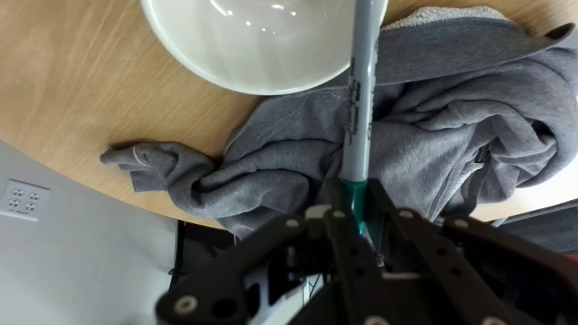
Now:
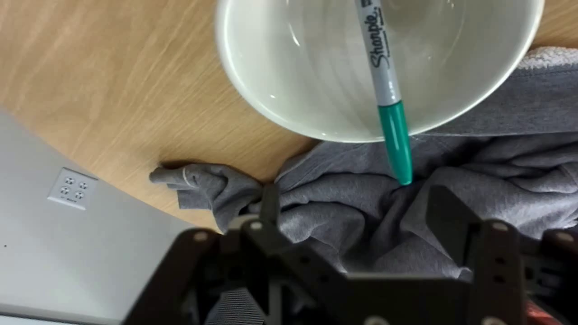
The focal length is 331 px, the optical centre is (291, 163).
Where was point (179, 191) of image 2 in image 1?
[133, 173]
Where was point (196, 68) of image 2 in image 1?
[133, 43]
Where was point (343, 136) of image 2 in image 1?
[266, 88]
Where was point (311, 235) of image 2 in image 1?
[263, 203]
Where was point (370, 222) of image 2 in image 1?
[314, 185]
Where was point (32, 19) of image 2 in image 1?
out of view
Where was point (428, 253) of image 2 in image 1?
hidden
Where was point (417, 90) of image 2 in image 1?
[322, 45]
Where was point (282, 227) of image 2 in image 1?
[233, 195]
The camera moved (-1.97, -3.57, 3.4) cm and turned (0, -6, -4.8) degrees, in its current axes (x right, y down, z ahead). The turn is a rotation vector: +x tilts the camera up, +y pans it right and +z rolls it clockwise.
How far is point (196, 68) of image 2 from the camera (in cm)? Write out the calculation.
Same point in image 1: (133, 43)
Lens distortion: small
With the camera's turn undone = (133, 43) rotated by (0, 6, 4.8) degrees = (184, 37)
Disparity in y = 37 - 68 = -31 px
Pixels from centre = 37 - 163 = -126 px
Depth = (focal length * move down - pixels from centre * move ahead) / disparity = (331 * (-3.57) - (-126) * 3.4) / (-31) = (-1181.67 - (-428.4)) / (-31) = -753.27 / (-31) = 24.3 cm
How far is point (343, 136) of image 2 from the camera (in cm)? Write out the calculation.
Same point in image 1: (266, 88)
Lens distortion: small
With the camera's turn undone = (266, 88) rotated by (0, 6, 4.8) degrees = (307, 88)
Disparity in y = 88 - 136 = -48 px
Pixels from centre = 88 - 163 = -75 px
Depth = (focal length * move down - pixels from centre * move ahead) / disparity = (331 * (-3.57) - (-75) * 3.4) / (-48) = (-1181.67 - (-255)) / (-48) = -926.67 / (-48) = 19.3 cm
